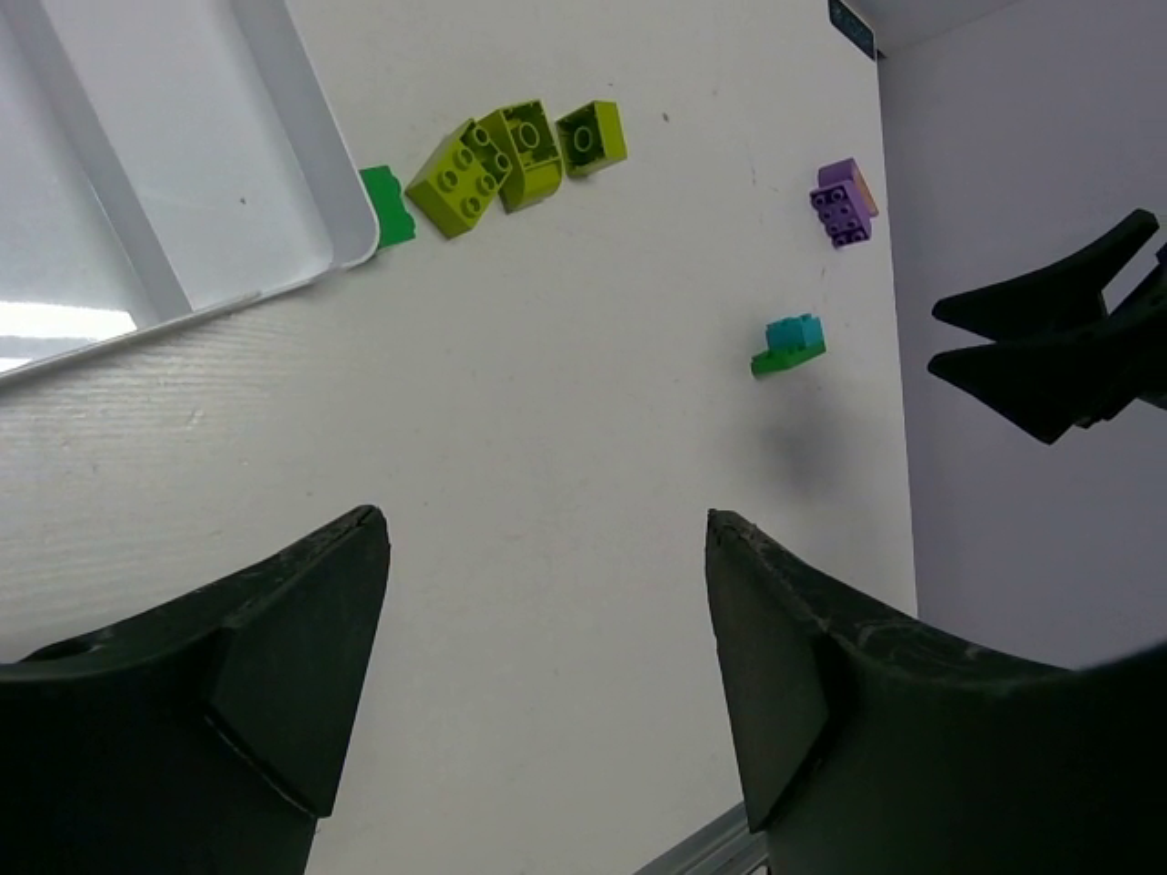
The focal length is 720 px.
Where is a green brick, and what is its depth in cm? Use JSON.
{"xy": [451, 190], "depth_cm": 33.1}
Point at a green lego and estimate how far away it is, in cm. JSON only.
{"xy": [589, 132], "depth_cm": 39.8}
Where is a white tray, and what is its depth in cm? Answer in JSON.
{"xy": [179, 183], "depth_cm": 26.7}
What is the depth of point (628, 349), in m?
0.447
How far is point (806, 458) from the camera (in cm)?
60.1
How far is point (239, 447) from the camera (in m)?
0.280
